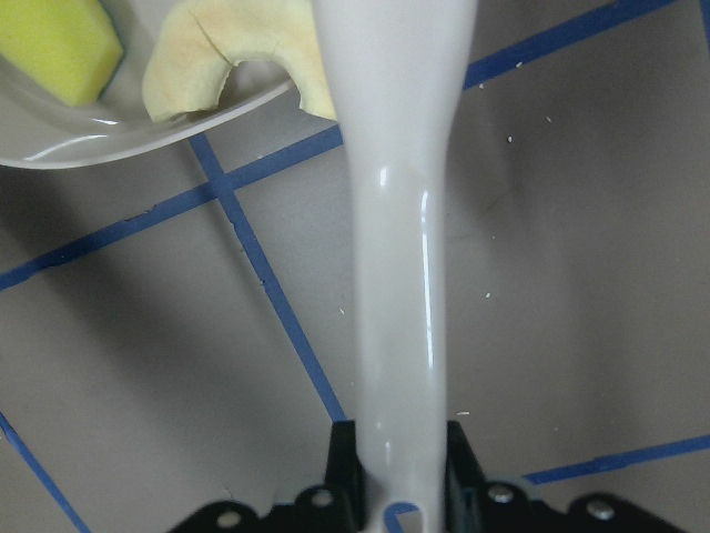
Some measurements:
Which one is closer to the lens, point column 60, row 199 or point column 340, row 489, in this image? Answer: Point column 340, row 489.
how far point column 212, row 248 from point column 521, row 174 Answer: Approximately 6.7 inches.
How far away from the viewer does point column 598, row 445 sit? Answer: Approximately 11.9 inches.
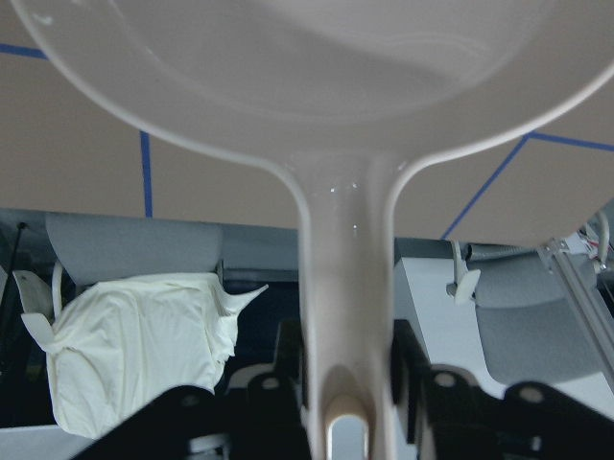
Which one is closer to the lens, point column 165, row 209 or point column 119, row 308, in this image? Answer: Point column 165, row 209.
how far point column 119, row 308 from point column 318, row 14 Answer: Approximately 54.3 inches.
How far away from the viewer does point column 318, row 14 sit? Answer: Approximately 7.2 inches.
